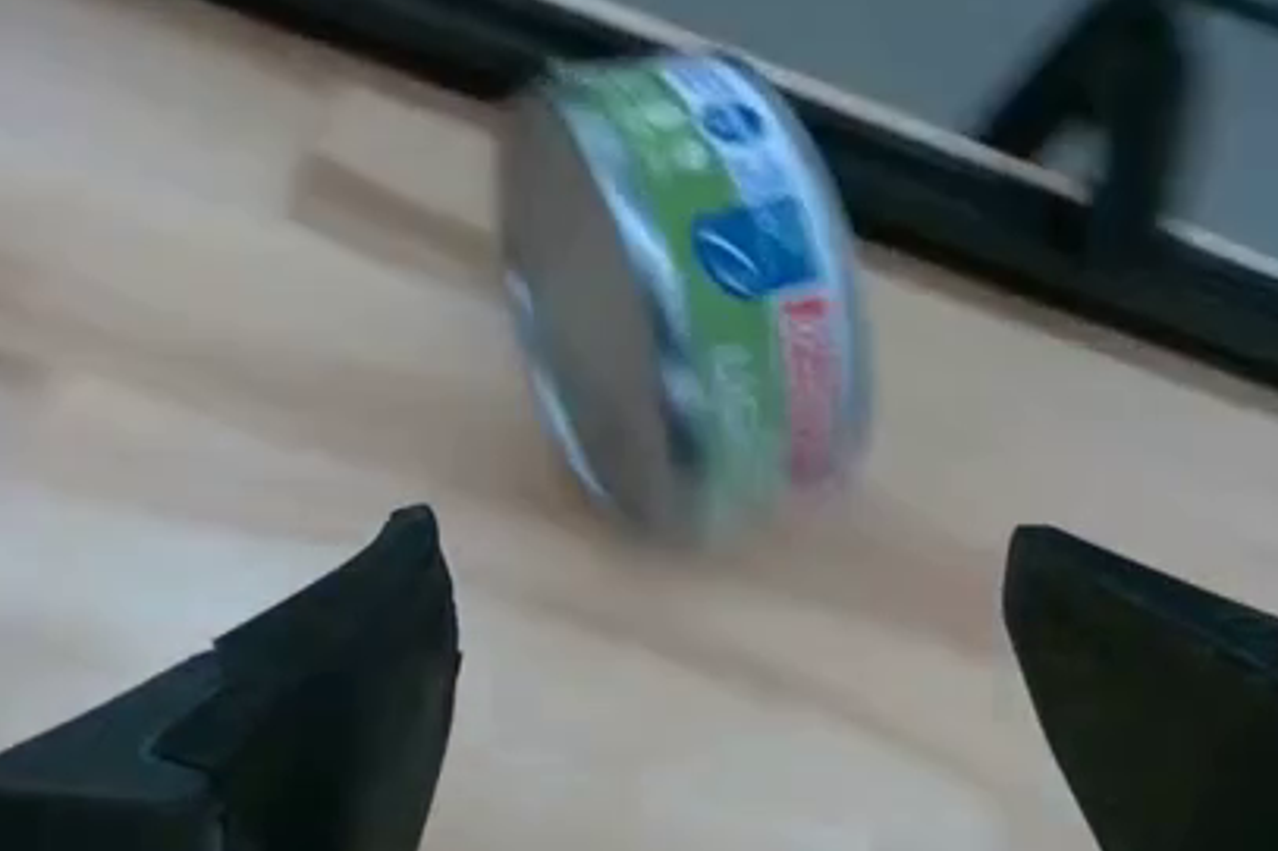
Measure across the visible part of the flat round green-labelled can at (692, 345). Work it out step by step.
True size ≈ 7.7 cm
Edges: (643, 59), (724, 529)
Size in the image = √((724 − 643)² + (529 − 59)²) = 477 px
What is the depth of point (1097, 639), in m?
0.090
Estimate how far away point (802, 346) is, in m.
0.152
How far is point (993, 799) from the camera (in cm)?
20.7
